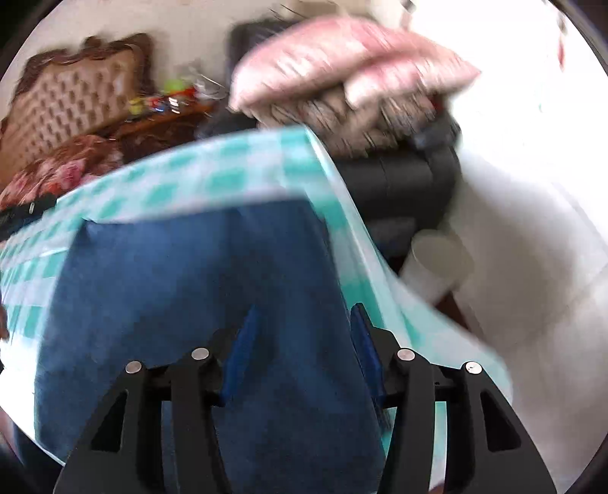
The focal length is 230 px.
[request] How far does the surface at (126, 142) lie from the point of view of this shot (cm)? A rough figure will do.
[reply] About 82 cm
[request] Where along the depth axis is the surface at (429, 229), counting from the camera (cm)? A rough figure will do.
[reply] About 87 cm
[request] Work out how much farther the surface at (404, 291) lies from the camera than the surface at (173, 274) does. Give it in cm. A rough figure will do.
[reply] About 13 cm
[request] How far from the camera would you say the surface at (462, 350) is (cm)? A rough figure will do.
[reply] About 21 cm
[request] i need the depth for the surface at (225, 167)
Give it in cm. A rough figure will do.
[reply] About 36 cm
